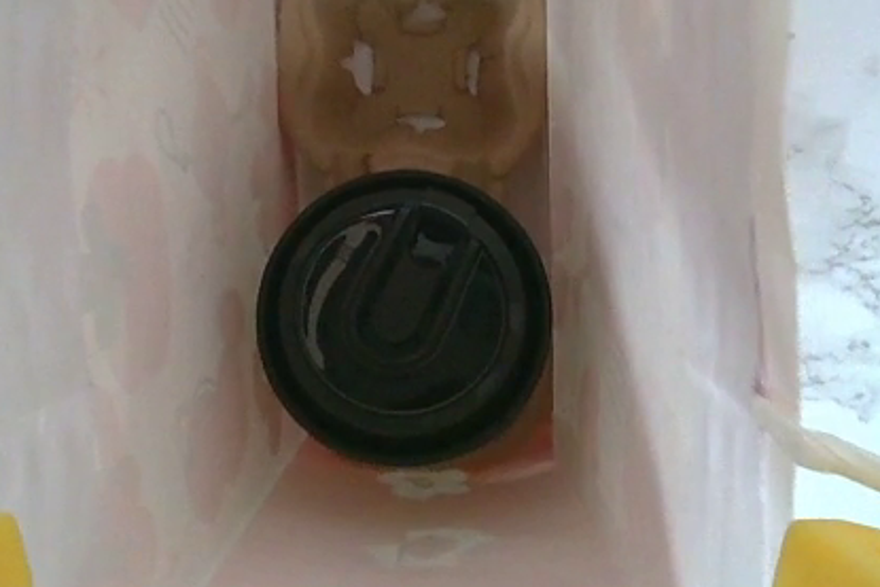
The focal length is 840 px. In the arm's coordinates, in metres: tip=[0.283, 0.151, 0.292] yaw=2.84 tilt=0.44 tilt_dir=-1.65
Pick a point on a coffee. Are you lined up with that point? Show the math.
Coffee: at (403, 314)
Going straight down, the gripper lands at: (455, 366)
Gap right in the picture ≈ -0.015 m
Gap up in the picture ≈ 0.014 m
Picture right, in the arm's axes = (cos(yaw), sin(yaw)) = (cos(2.84), sin(2.84)) = (-0.955, 0.297)
Picture up, in the arm's axes = (-sin(yaw), cos(yaw)) = (-0.297, -0.955)
Move = gap right × picture right + gap up × picture up = -0.015 × (-0.955, 0.297) + 0.014 × (-0.297, -0.955) = (0.010, -0.018) m
Target = tip + move = (0.283, 0.151) + (0.010, -0.018) = (0.293, 0.133) m
Distance to move = √(0.010² + (-0.018)²) = 0.021 m
Lined up (within 0.02 m)? 0.021 ≥ 0.02, so no
